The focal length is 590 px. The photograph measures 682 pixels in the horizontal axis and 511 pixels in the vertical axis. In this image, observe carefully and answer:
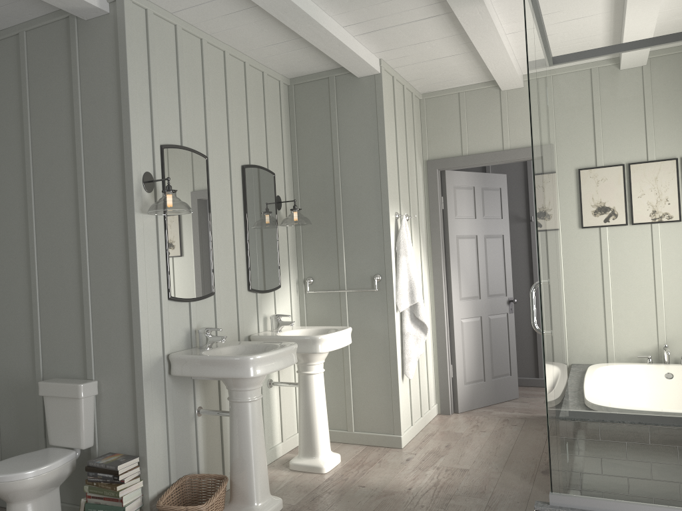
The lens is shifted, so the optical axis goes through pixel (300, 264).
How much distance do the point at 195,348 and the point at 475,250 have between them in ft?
9.68

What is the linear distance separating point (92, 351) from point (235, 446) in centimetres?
91

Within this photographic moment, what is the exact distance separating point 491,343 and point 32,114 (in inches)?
162

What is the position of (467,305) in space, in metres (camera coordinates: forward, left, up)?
(5.16, -1.47, -0.36)

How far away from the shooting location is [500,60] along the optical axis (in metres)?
4.08

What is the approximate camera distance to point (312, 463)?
12.4 ft

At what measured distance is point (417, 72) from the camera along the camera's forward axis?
4.53m

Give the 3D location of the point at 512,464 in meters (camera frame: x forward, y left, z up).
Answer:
(3.76, -1.36, -1.27)

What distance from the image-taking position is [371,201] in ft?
14.0

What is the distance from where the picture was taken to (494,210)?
541 cm

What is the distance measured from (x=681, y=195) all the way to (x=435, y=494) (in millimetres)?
2172

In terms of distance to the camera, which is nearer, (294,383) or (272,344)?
(272,344)

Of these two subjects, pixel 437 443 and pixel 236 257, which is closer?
pixel 236 257

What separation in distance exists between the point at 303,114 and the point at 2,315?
252 centimetres

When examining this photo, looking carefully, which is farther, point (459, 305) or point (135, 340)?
point (459, 305)

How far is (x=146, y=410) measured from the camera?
9.72 feet

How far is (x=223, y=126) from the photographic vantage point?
3728 millimetres

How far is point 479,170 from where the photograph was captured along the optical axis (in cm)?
617

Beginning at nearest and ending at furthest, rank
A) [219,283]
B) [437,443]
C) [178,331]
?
[178,331] < [219,283] < [437,443]

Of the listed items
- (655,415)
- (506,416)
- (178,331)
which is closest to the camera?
(655,415)

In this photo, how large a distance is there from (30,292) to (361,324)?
7.29ft

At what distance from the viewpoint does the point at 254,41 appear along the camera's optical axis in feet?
12.3

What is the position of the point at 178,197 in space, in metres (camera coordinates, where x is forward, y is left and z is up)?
(3.27, 0.67, 0.37)
